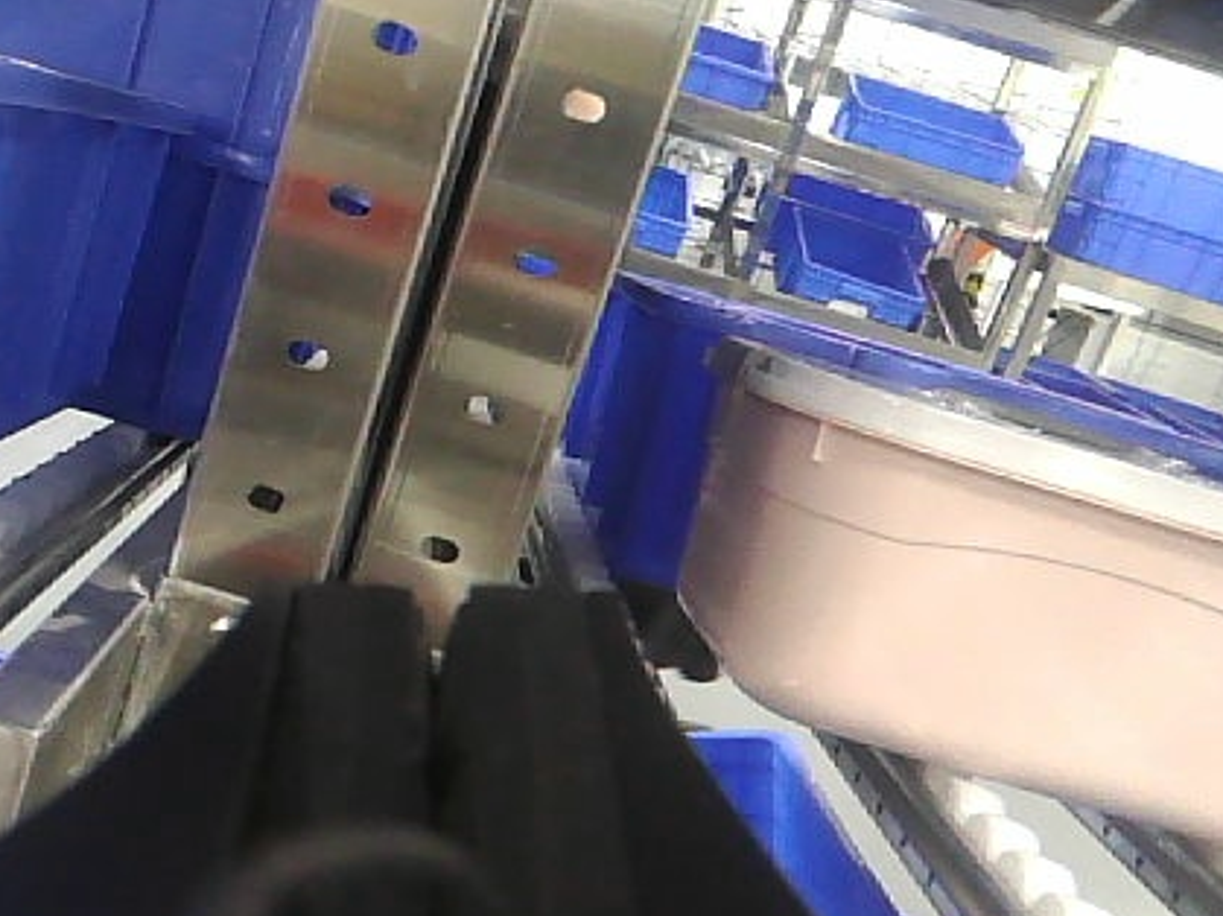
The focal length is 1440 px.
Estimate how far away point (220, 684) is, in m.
0.096
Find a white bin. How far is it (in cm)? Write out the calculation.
Location: (1163, 666)
Edges: (980, 772), (1079, 446)
Size in pixels = √((1079 - 980)² + (772 - 446)²) = 341 px
Physical size ≈ 14.2 cm
Distance = focal length × physical size / size in pixels = 1440 × 14.2 / 341 = 60.0 cm
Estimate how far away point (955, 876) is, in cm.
64.2
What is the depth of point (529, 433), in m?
0.484
